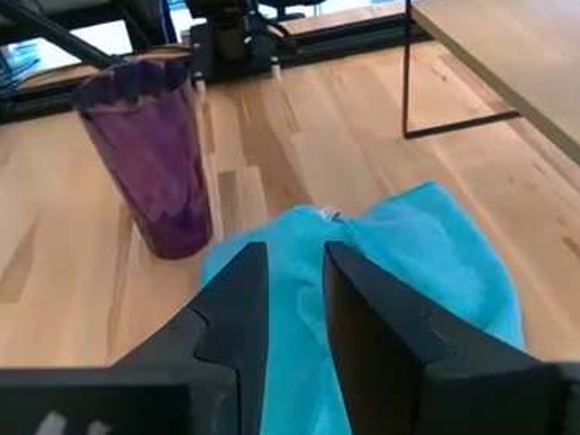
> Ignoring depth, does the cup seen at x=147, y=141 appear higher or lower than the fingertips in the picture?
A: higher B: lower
A
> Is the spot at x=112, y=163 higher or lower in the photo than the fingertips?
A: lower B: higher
B
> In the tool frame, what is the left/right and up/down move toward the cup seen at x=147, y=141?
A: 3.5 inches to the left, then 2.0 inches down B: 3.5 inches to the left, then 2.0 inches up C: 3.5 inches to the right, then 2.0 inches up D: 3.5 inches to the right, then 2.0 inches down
A
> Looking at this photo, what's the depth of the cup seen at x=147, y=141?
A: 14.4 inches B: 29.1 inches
A
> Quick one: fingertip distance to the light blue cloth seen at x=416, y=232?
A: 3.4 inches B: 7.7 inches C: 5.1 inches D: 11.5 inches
D
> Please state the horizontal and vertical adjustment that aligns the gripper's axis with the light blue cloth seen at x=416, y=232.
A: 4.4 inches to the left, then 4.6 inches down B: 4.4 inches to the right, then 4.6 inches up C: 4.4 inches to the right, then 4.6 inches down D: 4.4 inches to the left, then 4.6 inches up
C
